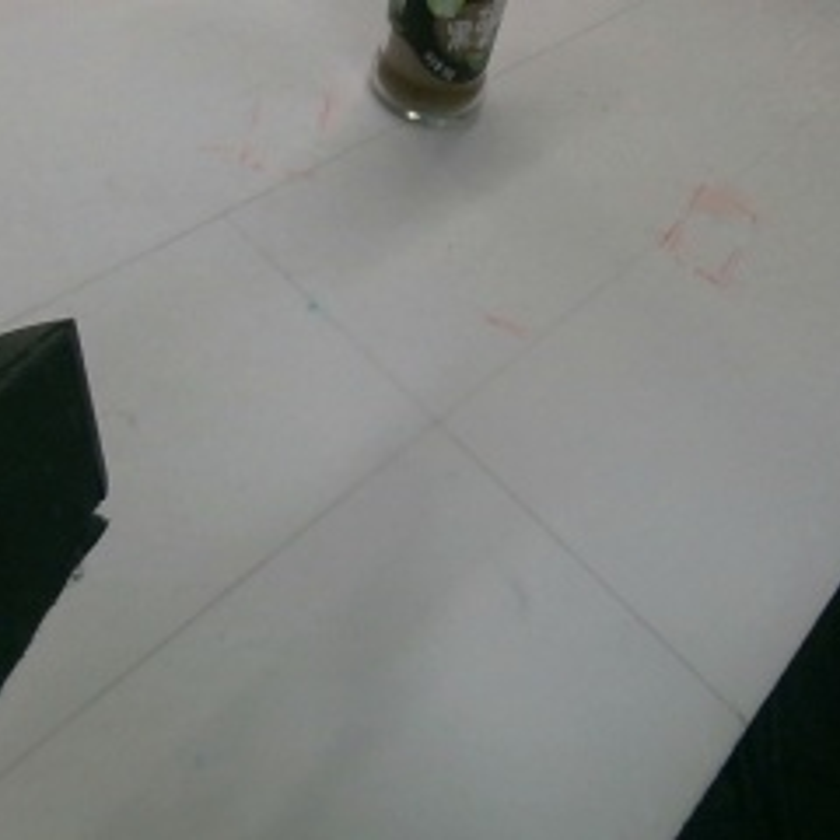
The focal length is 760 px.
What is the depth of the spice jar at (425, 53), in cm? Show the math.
Real size ≈ 3.4 cm
Endpoints: (387, 44), (485, 68)
Apparent size = √((485 − 387)² + (68 − 44)²) = 101 px
Distance from the camera = focal length × real size ÷ apparent size = 760 × 3.4 ÷ 101 = 25.6 cm
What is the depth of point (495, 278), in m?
0.239
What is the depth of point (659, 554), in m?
0.203
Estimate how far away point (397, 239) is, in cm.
23.8
